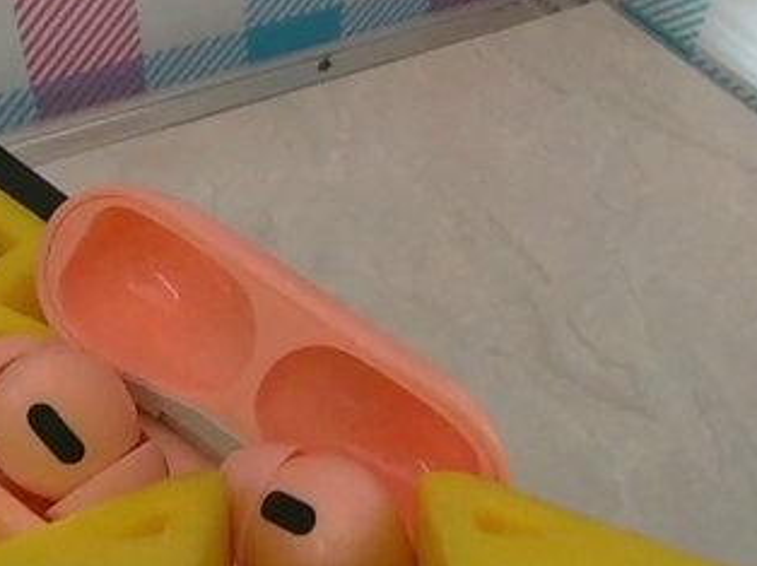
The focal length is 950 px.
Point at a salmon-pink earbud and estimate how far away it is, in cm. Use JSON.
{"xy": [56, 415], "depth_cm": 9.6}
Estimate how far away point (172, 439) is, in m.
0.11
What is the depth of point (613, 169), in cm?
62.0
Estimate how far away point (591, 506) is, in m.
0.44
